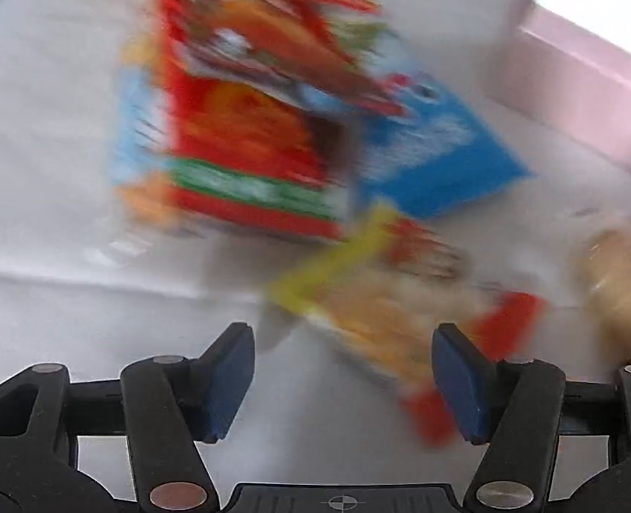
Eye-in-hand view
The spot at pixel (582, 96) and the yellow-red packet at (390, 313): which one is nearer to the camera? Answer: the yellow-red packet at (390, 313)
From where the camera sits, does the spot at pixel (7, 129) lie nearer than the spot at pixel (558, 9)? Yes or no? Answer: yes
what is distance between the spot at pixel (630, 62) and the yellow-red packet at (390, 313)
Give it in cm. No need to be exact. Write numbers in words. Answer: twenty centimetres
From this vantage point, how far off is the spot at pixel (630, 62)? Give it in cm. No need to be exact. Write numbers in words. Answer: twenty-five centimetres
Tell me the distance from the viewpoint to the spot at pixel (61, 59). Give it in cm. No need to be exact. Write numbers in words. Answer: twenty-six centimetres
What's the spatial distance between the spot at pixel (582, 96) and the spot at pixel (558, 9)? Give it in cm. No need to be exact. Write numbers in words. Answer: seventeen centimetres
